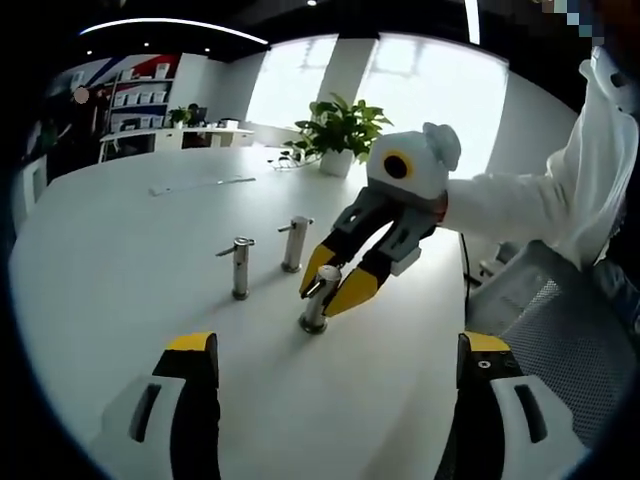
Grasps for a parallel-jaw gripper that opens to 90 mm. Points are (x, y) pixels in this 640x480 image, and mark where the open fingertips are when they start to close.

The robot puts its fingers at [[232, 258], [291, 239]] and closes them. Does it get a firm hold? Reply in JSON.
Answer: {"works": false, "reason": "finger_hits_object"}

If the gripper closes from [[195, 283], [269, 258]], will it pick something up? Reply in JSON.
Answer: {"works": true}

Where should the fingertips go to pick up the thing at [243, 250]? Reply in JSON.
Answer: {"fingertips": [[218, 262], [263, 278]]}

